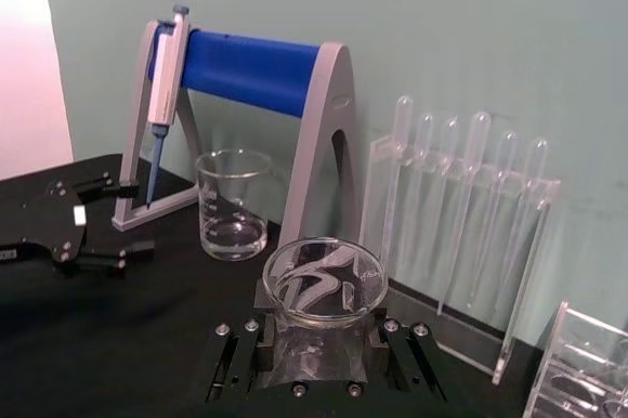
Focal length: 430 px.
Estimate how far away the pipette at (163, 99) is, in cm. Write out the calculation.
Actual size ≈ 23.8 cm
Edges: (148, 208), (177, 6)
Size in pixels = √((177 − 148)² + (208 − 6)²) = 204 px
Depth = focal length × actual size / size in pixels = 430 × 23.8 / 204 = 50.2 cm
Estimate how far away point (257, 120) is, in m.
0.598
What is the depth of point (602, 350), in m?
0.366
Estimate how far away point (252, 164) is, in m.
0.551
